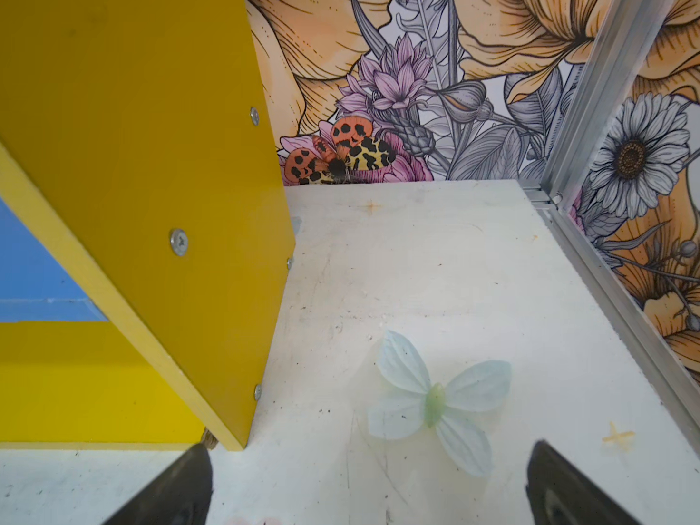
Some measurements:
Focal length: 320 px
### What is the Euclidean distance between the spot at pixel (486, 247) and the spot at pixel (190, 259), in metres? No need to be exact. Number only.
0.29

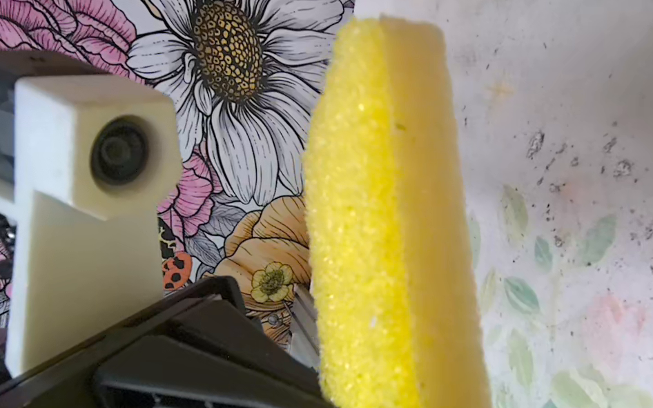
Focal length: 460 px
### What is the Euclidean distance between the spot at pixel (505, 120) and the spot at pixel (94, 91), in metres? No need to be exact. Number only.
0.26

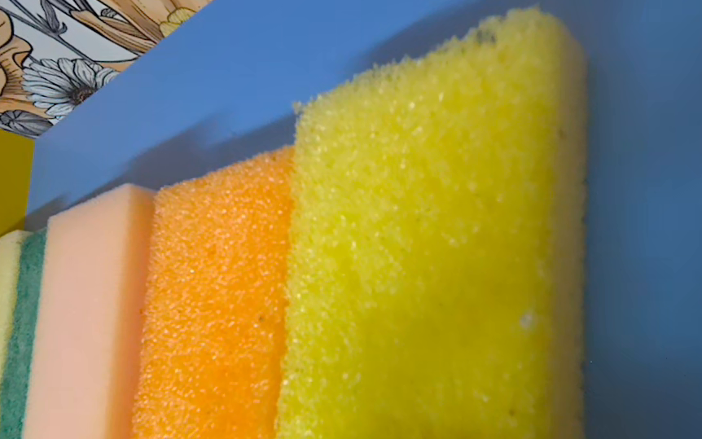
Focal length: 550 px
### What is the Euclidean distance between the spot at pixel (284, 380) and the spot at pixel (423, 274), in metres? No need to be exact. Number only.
0.05

